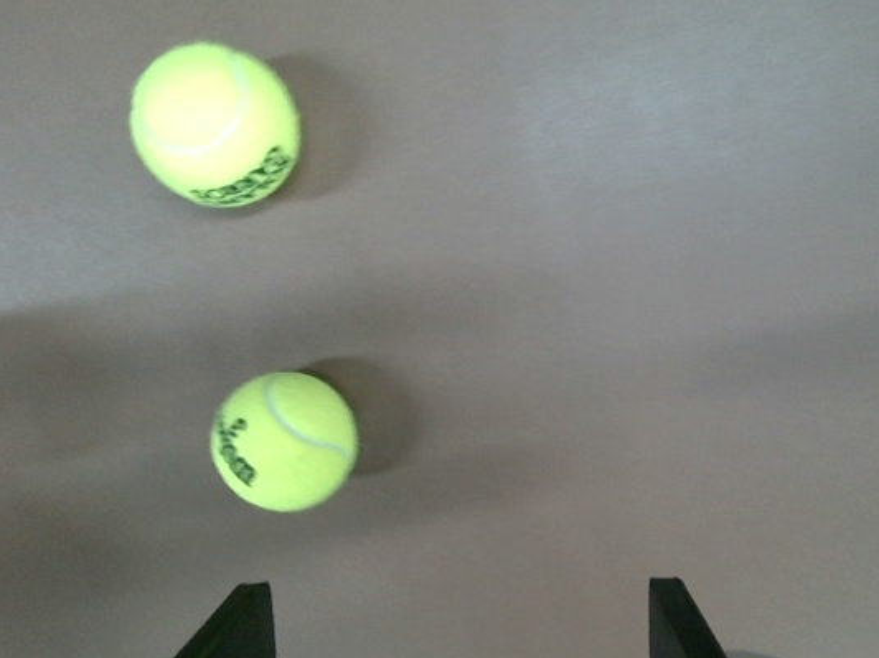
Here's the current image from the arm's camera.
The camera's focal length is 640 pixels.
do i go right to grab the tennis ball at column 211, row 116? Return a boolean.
false
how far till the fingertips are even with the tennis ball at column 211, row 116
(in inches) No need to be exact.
4 inches
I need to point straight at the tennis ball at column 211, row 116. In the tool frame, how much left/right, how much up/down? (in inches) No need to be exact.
left by 4 inches, then up by 6 inches
